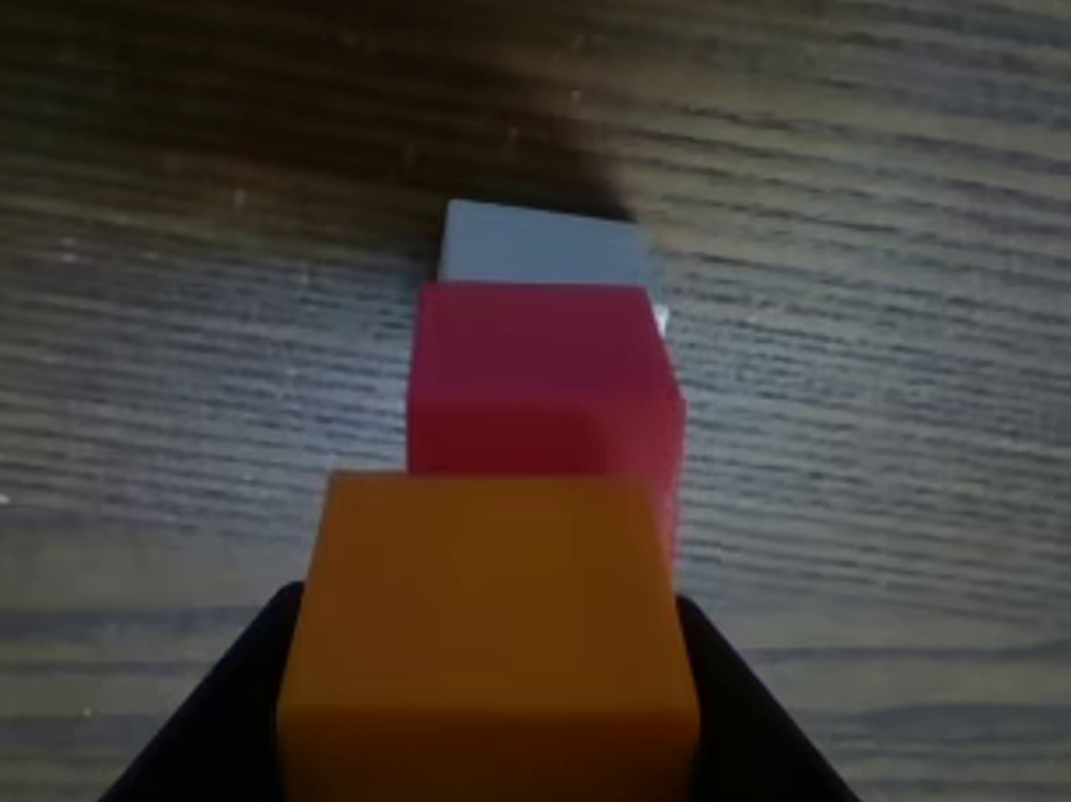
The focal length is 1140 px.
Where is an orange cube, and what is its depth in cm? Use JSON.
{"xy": [484, 695], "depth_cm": 7.0}
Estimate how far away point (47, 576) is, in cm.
17.2
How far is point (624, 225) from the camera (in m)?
0.150
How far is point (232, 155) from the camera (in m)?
0.148
